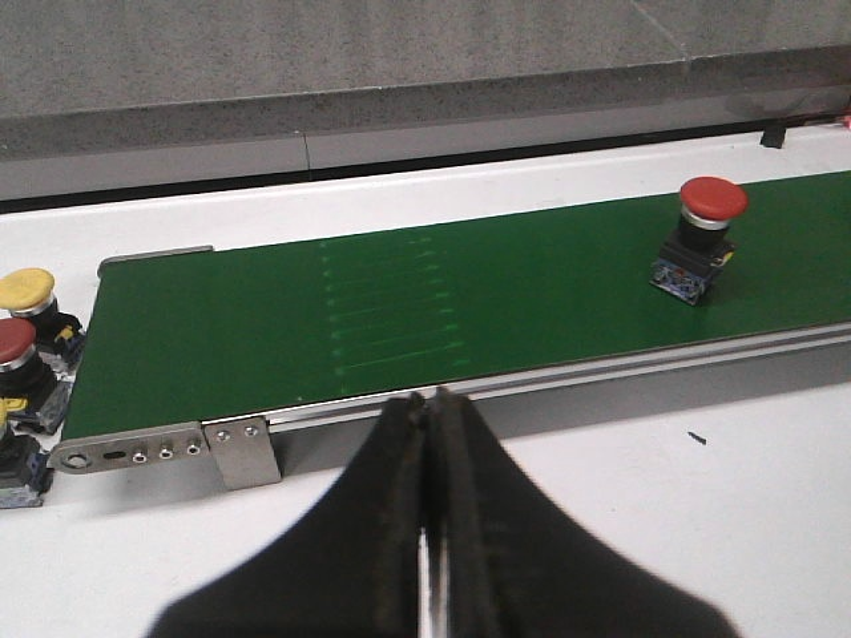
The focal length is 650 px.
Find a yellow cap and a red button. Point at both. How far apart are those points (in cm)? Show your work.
Yellow cap: at (28, 286), depth ≈ 44.1 cm
Red button: at (713, 198), depth ≈ 40.2 cm
Offset in the image plane ≈ 44.3 cm
Depth offset = 44.1 - 40.2 = 3.9 cm
Distance = sqrt(offset in the image plane^2 + depth offset^2) = sqrt(44.3^2 + 3.9^2) = 44.5 cm
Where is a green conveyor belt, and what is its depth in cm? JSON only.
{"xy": [202, 335], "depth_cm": 41.7}
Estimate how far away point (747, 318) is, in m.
0.426
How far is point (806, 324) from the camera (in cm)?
42.2
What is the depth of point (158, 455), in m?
0.369
